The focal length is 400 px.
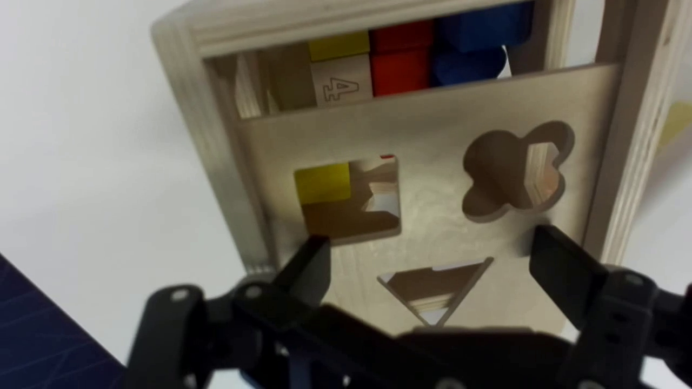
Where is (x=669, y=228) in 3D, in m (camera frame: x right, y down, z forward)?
(0.262, 0.026, 0.324)

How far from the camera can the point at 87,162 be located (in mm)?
257

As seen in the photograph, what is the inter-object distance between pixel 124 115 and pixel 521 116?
0.745 ft

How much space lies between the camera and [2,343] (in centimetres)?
136.5

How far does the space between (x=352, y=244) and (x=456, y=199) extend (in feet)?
0.14

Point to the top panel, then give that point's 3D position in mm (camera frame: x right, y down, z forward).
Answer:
(432, 205), at (31, 3, 145)

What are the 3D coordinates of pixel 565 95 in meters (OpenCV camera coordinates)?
(0.070, -0.033, 0.128)

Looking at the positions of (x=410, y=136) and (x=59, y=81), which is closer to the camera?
(x=410, y=136)

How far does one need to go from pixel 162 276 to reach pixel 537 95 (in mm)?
290

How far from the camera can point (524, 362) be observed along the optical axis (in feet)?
0.28

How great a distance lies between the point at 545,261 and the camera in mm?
149

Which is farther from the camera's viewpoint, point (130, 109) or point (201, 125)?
point (130, 109)

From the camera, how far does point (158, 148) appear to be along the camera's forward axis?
0.26 metres

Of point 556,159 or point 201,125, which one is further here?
point 556,159

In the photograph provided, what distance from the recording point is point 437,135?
0.13m

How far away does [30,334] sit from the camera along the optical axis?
136.4cm

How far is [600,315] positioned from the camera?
93 millimetres

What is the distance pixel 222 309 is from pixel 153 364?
2.0cm
